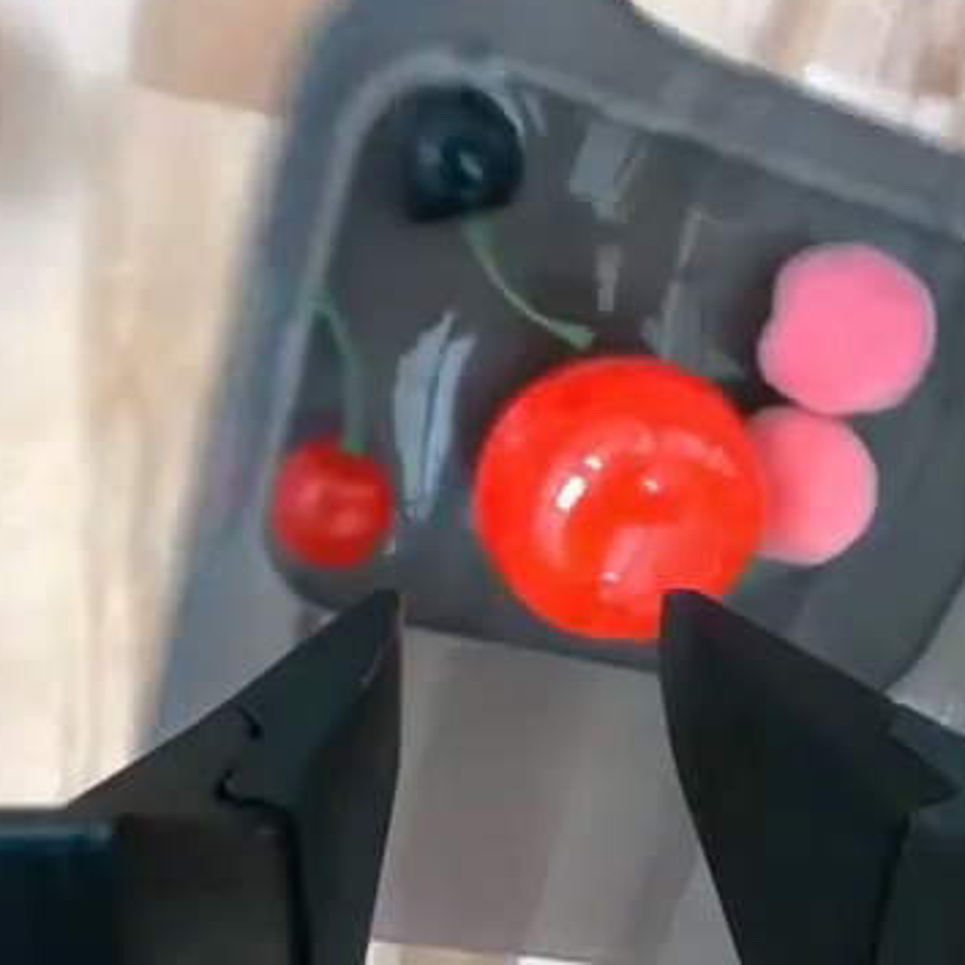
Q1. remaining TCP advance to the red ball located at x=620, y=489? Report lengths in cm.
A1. Along where the gripper points, the separation between its tips and the red ball located at x=620, y=489 is 5.1 centimeters.

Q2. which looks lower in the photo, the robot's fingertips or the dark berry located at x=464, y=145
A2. The robot's fingertips are lower in the photo.

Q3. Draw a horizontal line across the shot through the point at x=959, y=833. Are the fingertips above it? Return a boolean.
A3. True.

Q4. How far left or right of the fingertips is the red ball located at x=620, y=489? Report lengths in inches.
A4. The off-center distance of the red ball located at x=620, y=489 from the gripper centerline is 0.7 inches to the right.

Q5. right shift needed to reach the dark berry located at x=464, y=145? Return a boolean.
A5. false

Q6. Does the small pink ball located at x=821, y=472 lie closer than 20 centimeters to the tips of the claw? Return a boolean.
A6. true

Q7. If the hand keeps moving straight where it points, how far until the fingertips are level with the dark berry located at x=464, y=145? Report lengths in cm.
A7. The dark berry located at x=464, y=145 lies ahead of the gripper tips, along the gripper axis, by 6.7 centimeters.

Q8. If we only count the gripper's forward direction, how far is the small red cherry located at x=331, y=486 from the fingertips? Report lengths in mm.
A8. Only counting the approach direction, the small red cherry located at x=331, y=486 is forward of the fingertip plane by 66 millimeters.

